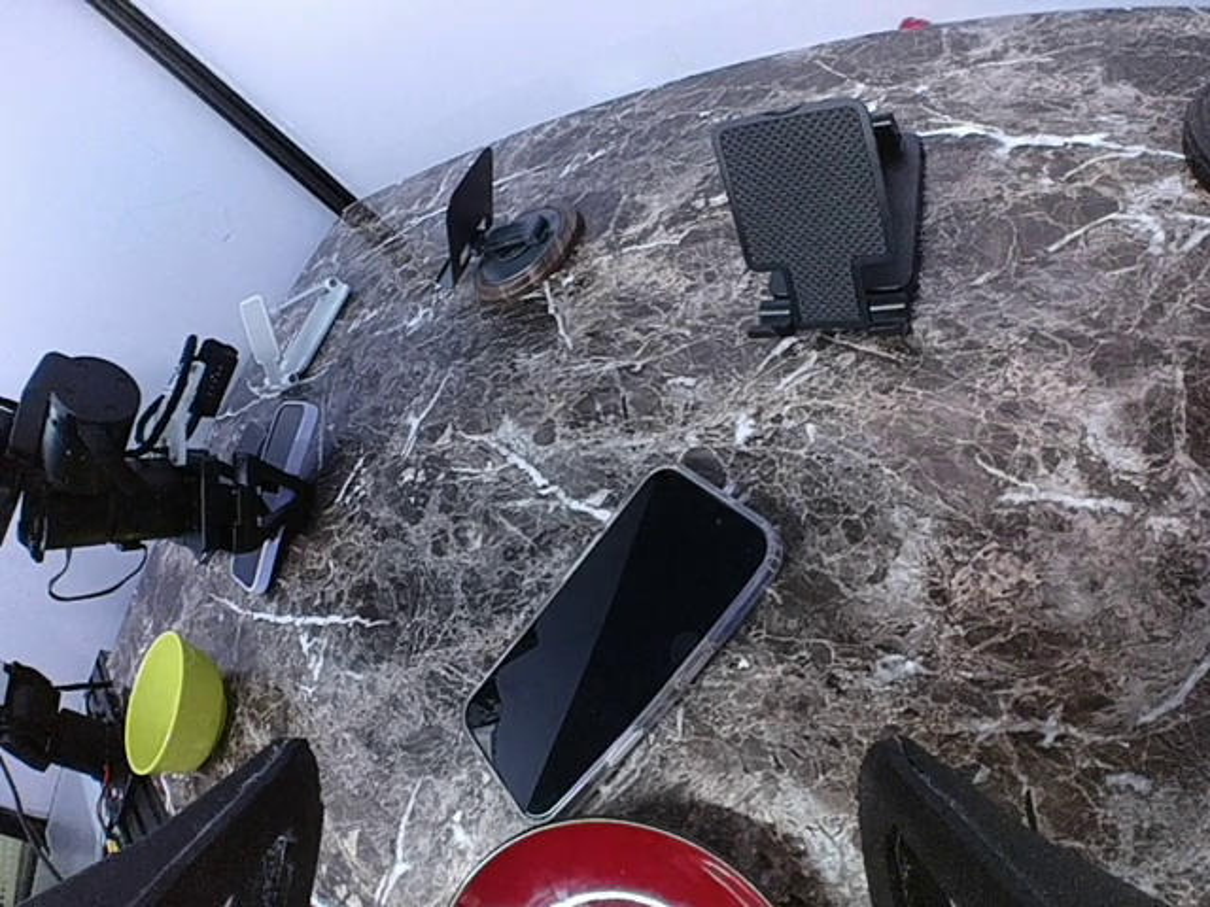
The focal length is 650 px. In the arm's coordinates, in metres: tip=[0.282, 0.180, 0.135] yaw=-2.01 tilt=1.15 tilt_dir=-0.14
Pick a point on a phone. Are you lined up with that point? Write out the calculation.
Phone: at (683, 558)
Spot straight below the gripper: (805, 806)
Offset right in the picture ≈ -0.034 m
Offset up in the picture ≈ 0.098 m
Picture right, in the arm's axes = (cos(yaw), sin(yaw)) = (cos(-2.01), sin(-2.01)) = (-0.425, -0.905)
Picture up, in the arm's axes = (-sin(yaw), cos(yaw)) = (0.905, -0.425)
Move = offset right × picture right + offset up × picture up = -0.034 × (-0.425, -0.905) + 0.098 × (0.905, -0.425) = (0.103, -0.011) m
Target = tip + move = (0.282, 0.180) + (0.103, -0.011) = (0.385, 0.169) m
Distance to move = √(0.103² + (-0.011)²) = 0.104 m
Lined up (within 0.02 m)? 0.104 ≥ 0.02, so no
